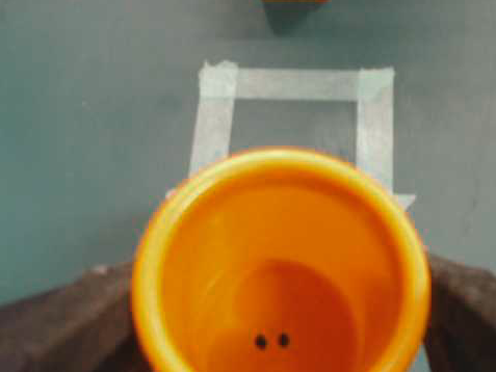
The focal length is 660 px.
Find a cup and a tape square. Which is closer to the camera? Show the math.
Cup: pixel (281, 293), depth ≈ 15.6 cm
Tape square: pixel (289, 83), depth ≈ 20.7 cm
Depths: 15.6 < 20.7
Closer: cup
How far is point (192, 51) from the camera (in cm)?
21.4
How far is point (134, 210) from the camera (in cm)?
18.7
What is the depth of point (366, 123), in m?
0.199
